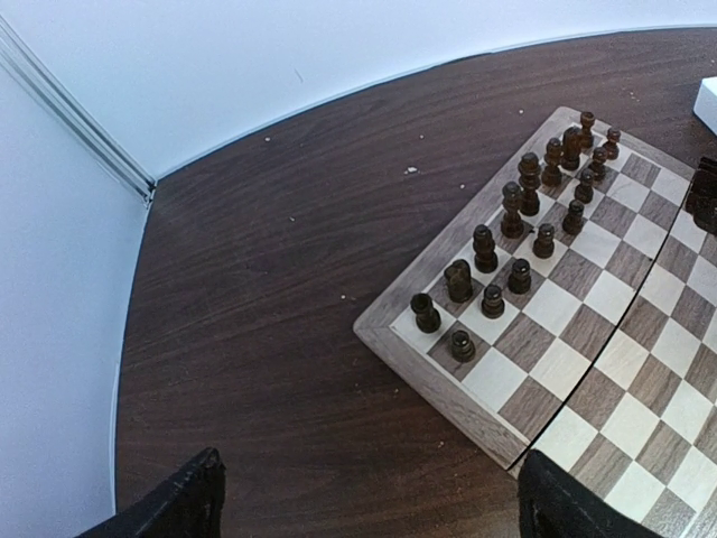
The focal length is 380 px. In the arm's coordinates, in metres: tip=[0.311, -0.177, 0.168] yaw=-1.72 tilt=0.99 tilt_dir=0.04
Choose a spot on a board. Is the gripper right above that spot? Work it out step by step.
Board: pixel (536, 352)
Going straight down, the gripper lands at: (438, 478)
Gap right in the image ≈ 0.069 m
Gap up in the image ≈ 0.071 m
Image right, in the arm's axes = (cos(yaw), sin(yaw)) = (cos(-1.72), sin(-1.72)) = (-0.149, -0.989)
Image up, in the arm's axes = (-sin(yaw), cos(yaw)) = (0.989, -0.149)
Move = gap right × image right + gap up × image up = 0.069 × (-0.149, -0.989) + 0.071 × (0.989, -0.149) = (0.060, -0.079) m
Goal = tip + move = (0.311, -0.177) + (0.060, -0.079) = (0.371, -0.256) m
Distance to move = √(0.060² + (-0.079)²) = 0.099 m
Lined up (within 0.02 m)? 0.099 ≥ 0.02, so no
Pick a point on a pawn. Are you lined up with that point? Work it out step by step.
Pawn: pixel (543, 246)
Going straight down, the gripper lands at: (438, 478)
Gap right in the image ≈ 0.088 m
Gap up in the image ≈ 0.141 m
Image right, in the arm's axes = (cos(yaw), sin(yaw)) = (cos(-1.72), sin(-1.72)) = (-0.149, -0.989)
Image up, in the arm's axes = (-sin(yaw), cos(yaw)) = (0.989, -0.149)
Move = gap right × image right + gap up × image up = 0.088 × (-0.149, -0.989) + 0.141 × (0.989, -0.149) = (0.126, -0.108) m
Goal = tip + move = (0.311, -0.177) + (0.126, -0.108) = (0.437, -0.285) m
Distance to move = √(0.126² + (-0.108)²) = 0.166 m
Lined up (within 0.02 m)? 0.166 ≥ 0.02, so no
